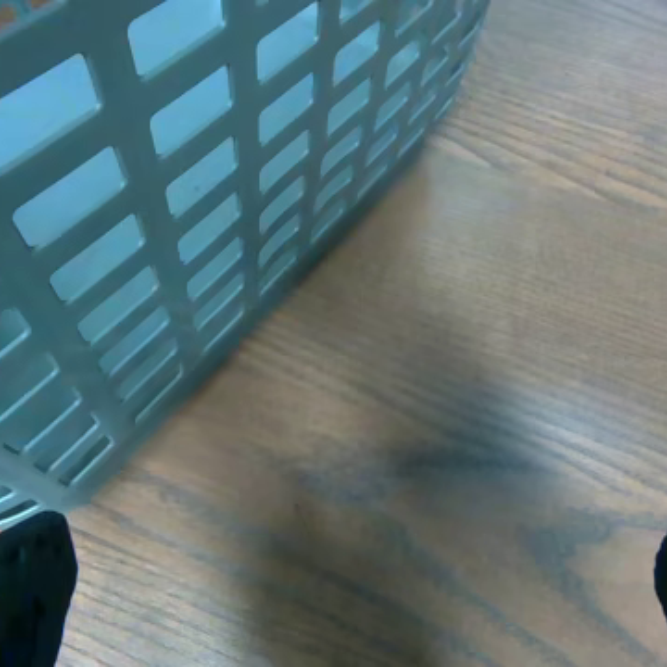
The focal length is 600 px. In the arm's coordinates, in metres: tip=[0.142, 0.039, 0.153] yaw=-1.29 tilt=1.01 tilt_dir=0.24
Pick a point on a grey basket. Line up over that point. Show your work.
Grey basket: at (165, 173)
Where the gripper would land: (329, 637)
Gap right in the image ~ -0.048 m
Gap up in the image ~ 0.090 m
Image right, in the arm's axes = (cos(yaw), sin(yaw)) = (cos(-1.29), sin(-1.29)) = (0.277, -0.961)
Image up, in the arm's axes = (-sin(yaw), cos(yaw)) = (0.961, 0.277)
Move = gap right * image right + gap up * image up = -0.048 * (0.277, -0.961) + 0.090 * (0.961, 0.277) = (0.073, 0.071) m
New position = tip + move = (0.142, 0.039) + (0.073, 0.071) = (0.215, 0.110) m
Distance to move = sqrt(0.073**2 + 0.071**2) = 0.102 m
Lined up to begin with (within 0.02 m)? 0.102 >= 0.02, so no
